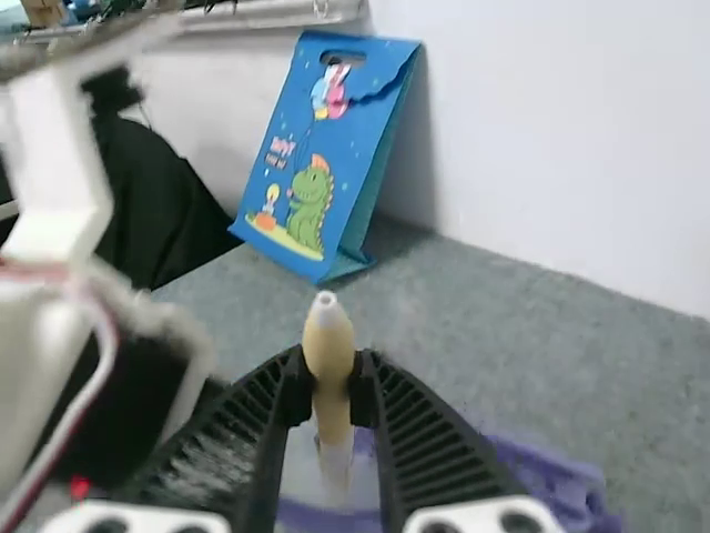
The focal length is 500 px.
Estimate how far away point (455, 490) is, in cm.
8.1
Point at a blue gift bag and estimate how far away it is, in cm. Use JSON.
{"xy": [322, 156], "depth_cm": 58.9}
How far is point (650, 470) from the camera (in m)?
0.32
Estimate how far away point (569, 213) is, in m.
0.47
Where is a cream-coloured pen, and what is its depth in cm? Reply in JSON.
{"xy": [328, 344], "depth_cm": 11.8}
